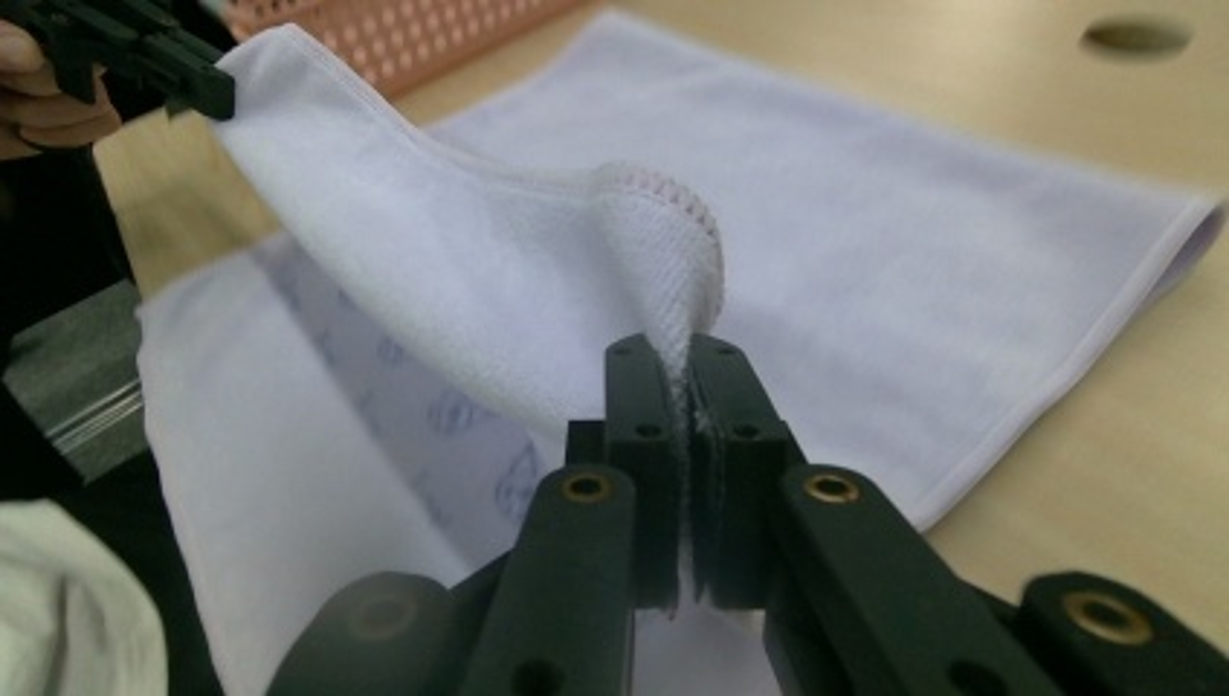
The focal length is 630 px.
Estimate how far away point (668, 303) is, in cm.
11.9
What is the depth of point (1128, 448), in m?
0.202
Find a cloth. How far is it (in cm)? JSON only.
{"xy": [949, 262], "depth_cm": 26.8}
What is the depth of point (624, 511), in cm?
6.5
